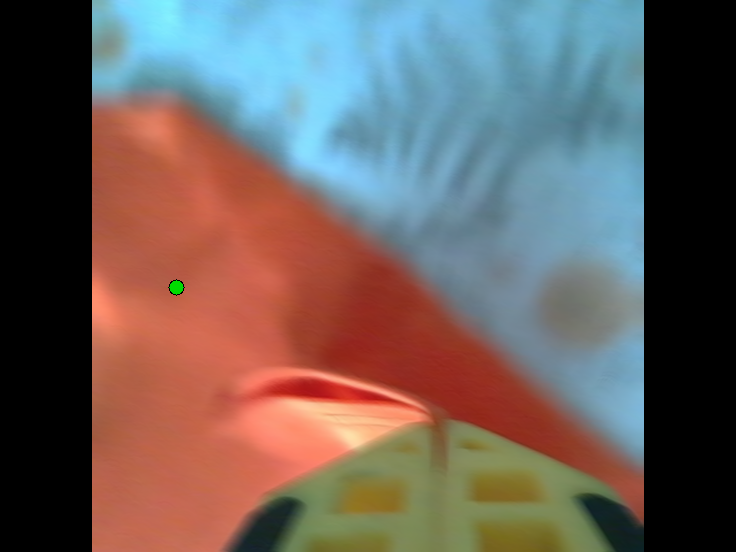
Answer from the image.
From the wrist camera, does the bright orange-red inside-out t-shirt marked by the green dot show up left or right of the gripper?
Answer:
It's left for the bright orange-red inside-out t-shirt marked by the green dot.
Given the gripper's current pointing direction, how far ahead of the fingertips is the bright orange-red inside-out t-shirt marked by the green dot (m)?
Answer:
0.164 metres forward.
